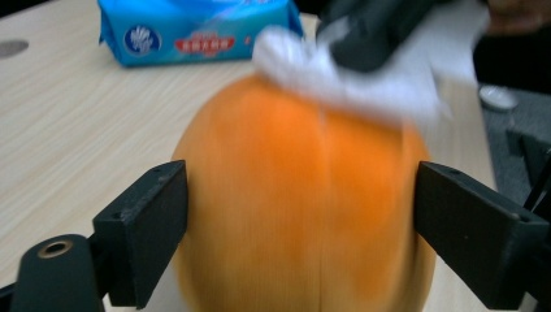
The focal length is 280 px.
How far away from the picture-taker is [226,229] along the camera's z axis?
8.1 centimetres

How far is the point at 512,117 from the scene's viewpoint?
1.218m

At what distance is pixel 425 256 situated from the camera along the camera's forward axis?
95 mm

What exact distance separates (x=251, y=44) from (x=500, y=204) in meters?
0.280

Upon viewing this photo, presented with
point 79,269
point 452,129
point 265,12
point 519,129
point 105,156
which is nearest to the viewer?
point 79,269

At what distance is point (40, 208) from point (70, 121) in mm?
89

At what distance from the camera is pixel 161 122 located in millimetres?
242

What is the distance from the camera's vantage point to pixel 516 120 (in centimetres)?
120.4

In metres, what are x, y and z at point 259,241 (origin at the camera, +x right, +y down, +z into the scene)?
(-0.004, 0.024, 0.079)

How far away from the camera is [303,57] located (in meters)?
0.093

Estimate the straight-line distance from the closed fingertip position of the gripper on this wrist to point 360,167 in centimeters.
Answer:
2.9

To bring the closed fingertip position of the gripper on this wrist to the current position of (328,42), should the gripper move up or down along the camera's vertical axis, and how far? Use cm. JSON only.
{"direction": "up", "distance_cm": 4.4}

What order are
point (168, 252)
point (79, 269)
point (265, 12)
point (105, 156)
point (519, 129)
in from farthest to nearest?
point (519, 129) → point (265, 12) → point (105, 156) → point (168, 252) → point (79, 269)

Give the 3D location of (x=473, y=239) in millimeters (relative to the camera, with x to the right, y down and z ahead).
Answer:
(50, 21, 70)

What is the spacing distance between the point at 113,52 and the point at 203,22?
0.098 metres

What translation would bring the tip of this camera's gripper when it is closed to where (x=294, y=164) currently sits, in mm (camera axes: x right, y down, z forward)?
(-5, -4, -28)

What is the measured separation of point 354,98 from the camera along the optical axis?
0.091 metres

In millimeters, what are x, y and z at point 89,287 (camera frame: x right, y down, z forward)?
(-31, 22, 47)

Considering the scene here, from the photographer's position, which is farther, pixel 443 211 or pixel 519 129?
pixel 519 129

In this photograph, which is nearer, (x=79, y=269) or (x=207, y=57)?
(x=79, y=269)

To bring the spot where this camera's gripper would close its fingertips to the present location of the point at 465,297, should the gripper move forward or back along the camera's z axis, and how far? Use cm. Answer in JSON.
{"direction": "forward", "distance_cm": 3.9}

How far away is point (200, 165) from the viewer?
8.8 cm

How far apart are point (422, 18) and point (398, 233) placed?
0.238 ft

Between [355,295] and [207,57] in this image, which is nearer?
[355,295]

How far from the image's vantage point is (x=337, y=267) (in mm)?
86

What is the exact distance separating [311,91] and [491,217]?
0.195 feet

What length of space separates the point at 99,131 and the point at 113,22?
0.111 meters
